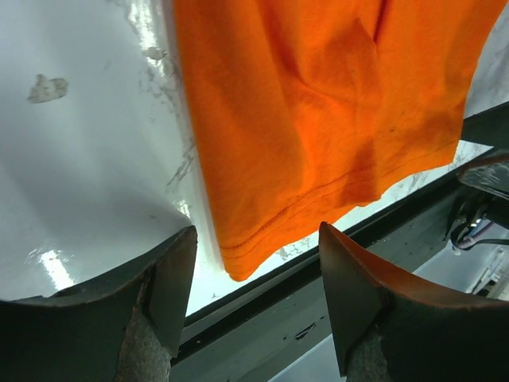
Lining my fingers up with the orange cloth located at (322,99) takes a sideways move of 3.2 centimeters right.
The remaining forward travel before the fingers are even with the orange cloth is 4.7 centimeters.
